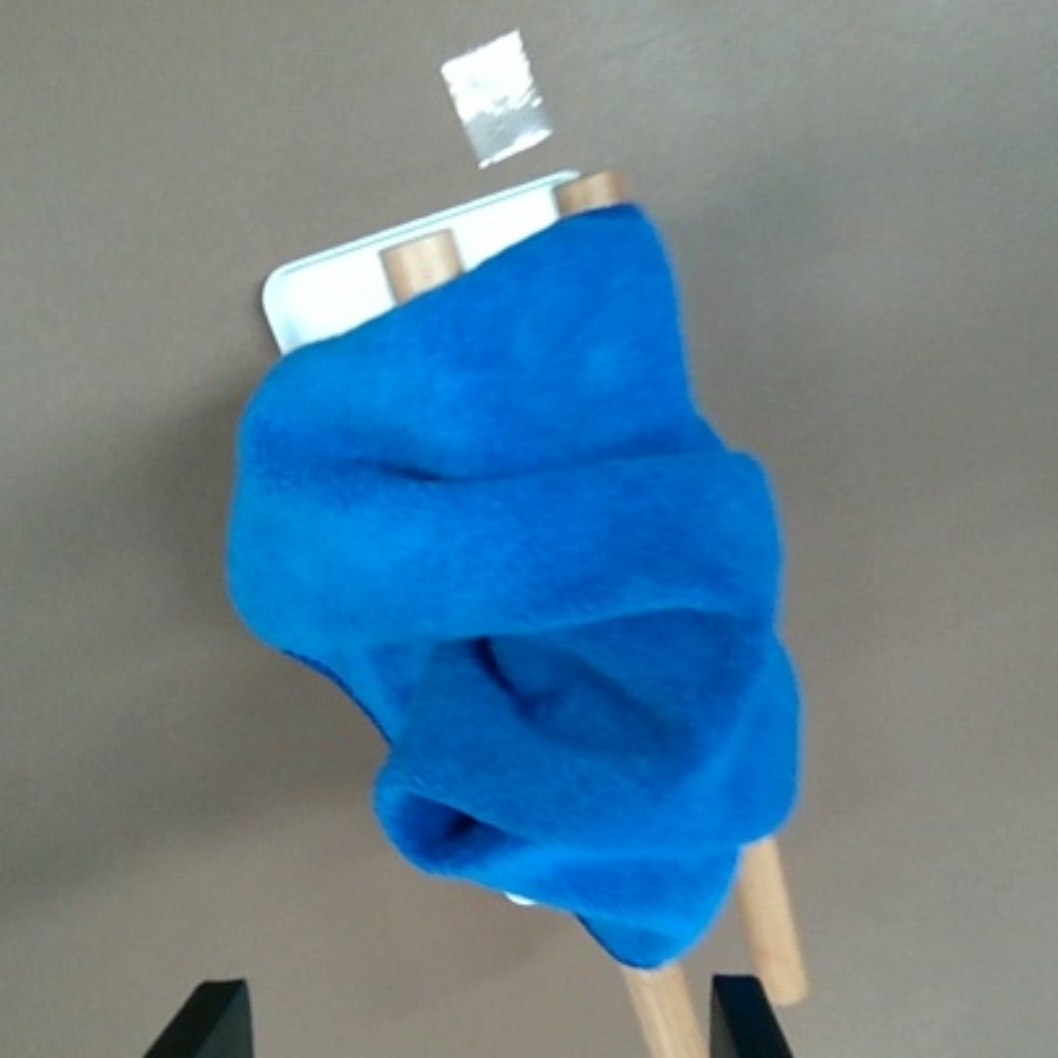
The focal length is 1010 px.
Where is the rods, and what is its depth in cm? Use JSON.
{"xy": [674, 1038], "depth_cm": 26.1}
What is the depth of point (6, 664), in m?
0.315
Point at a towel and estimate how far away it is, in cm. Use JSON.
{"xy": [513, 601], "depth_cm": 19.1}
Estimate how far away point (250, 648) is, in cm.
33.2
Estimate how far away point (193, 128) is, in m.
0.279
